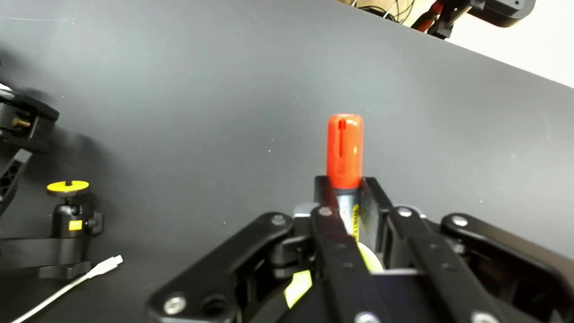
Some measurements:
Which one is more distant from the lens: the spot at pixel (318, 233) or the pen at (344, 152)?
The pen at (344, 152).
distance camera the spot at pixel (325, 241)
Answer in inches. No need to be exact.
4 inches.
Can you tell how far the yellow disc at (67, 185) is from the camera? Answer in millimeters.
317 millimeters.
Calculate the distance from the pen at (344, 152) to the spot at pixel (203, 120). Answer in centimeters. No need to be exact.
25 centimeters.
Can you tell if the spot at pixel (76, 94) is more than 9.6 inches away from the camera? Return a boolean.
True
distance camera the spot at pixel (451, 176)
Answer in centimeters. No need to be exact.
40 centimeters.
